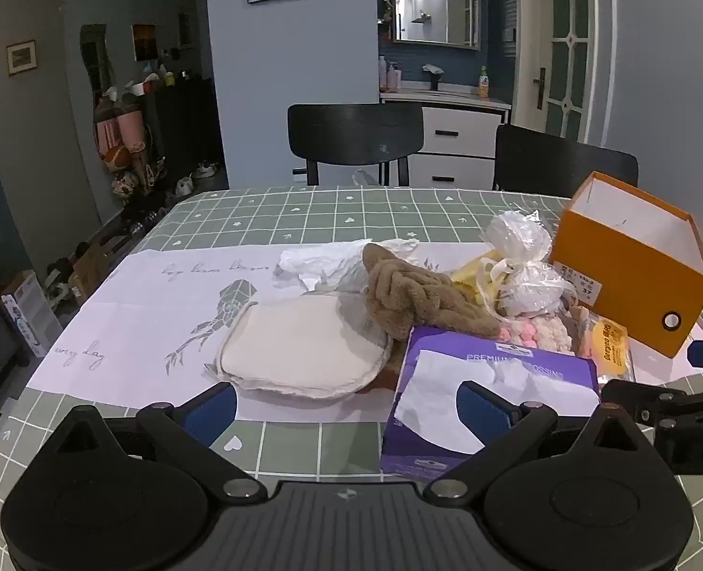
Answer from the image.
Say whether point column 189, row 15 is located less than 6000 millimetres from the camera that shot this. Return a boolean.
true

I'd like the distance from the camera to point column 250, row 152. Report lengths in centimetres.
191.3

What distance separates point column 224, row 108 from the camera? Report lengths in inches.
69.1

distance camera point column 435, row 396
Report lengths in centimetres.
18.3

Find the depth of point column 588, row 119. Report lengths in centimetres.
101.9

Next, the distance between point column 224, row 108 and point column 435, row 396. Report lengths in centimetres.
205.2

